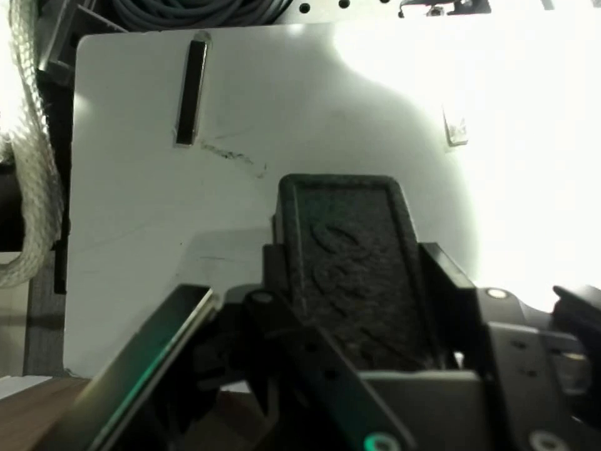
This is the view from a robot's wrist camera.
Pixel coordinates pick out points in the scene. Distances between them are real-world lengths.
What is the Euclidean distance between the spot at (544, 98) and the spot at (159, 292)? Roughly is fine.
223 millimeters.
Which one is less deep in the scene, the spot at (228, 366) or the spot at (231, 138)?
The spot at (228, 366).
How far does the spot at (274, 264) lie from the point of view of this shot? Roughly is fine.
145 millimeters.
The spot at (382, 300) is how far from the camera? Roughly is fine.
148 millimeters.
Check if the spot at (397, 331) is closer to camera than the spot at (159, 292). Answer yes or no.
Yes.
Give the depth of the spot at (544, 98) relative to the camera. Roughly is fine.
235 millimeters.
